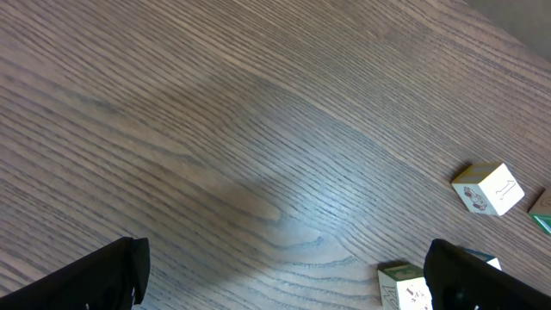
How far ahead of the fingertips is the white cube at pixel column 486, row 186, measured along the gripper's pointing direction? Answer: About 11.0 cm
Which direction, left or right, aligns the end effector with the white cube at pixel column 486, row 186? Answer: Right
